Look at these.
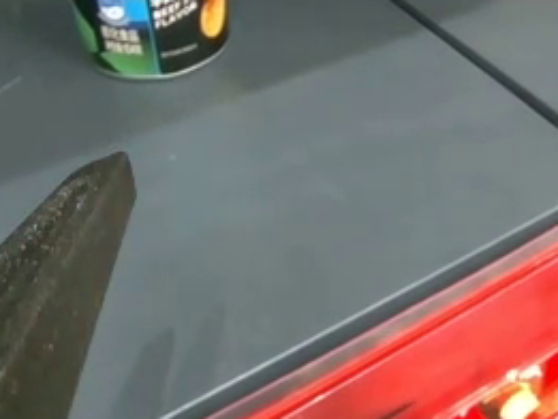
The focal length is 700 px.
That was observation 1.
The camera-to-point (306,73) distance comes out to 12.2 in.
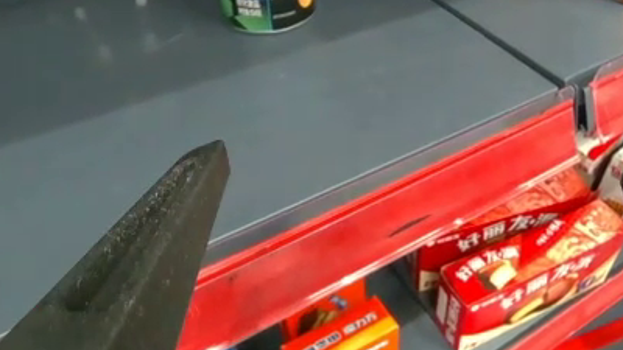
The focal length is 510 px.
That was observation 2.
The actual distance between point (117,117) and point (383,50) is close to 6.4 in.
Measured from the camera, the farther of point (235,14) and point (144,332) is point (235,14).
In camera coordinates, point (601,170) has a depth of 25.8 in.
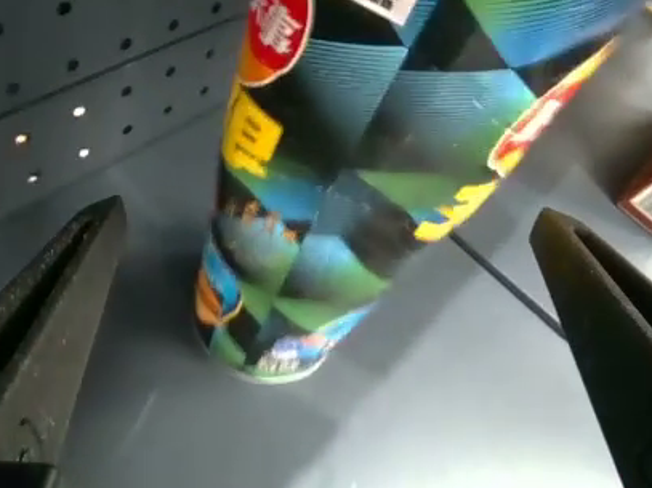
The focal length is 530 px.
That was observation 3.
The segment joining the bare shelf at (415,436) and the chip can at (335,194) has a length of 5.5 in.
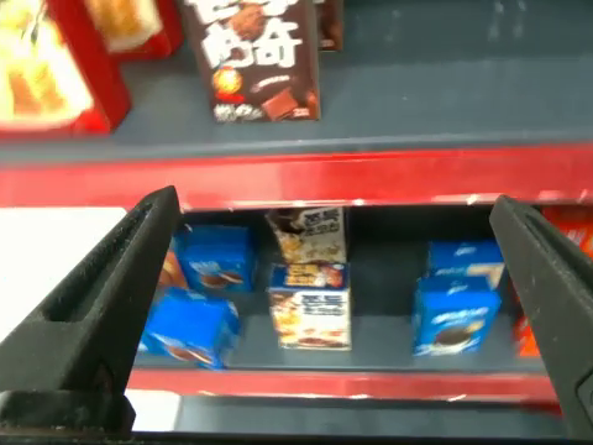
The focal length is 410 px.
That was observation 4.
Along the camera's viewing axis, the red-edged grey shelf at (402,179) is 12.0 in out.
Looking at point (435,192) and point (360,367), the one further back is point (360,367).
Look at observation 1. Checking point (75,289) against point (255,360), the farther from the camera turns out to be point (255,360).
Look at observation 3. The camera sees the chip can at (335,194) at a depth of 4.8 in.
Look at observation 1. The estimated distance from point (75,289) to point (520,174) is 7.7 in.
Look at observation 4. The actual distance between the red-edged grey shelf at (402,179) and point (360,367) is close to 15.9 in.
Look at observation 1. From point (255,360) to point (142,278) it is 1.9 in.
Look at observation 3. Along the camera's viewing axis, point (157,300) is 8.5 in out.
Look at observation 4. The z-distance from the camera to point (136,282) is 3.9 in.
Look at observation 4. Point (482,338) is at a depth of 23.2 in.
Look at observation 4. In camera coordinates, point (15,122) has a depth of 13.9 in.
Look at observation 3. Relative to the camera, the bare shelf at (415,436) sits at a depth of 8.8 in.
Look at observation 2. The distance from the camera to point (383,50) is 13.3 in.
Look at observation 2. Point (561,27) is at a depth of 13.5 in.
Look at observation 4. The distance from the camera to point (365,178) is 12.1 in.
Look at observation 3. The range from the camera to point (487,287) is 11.0 in.
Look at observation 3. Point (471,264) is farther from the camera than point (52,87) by 3.8 in.
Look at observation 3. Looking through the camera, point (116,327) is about 8.1 in away.
